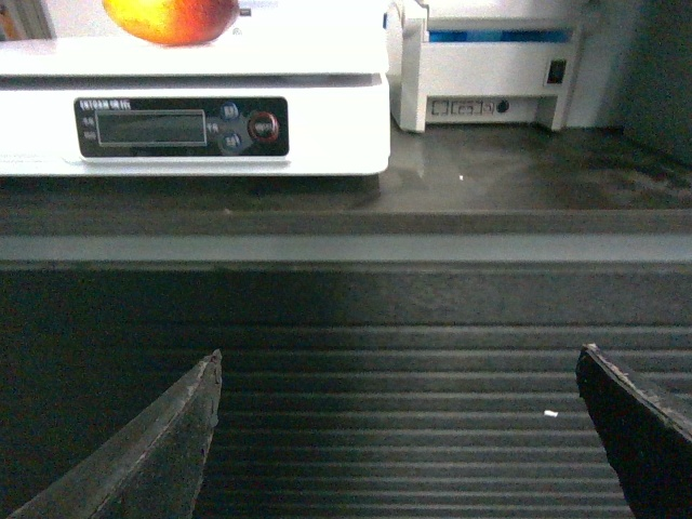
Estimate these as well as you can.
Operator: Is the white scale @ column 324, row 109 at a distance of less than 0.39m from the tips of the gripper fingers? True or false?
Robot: True.
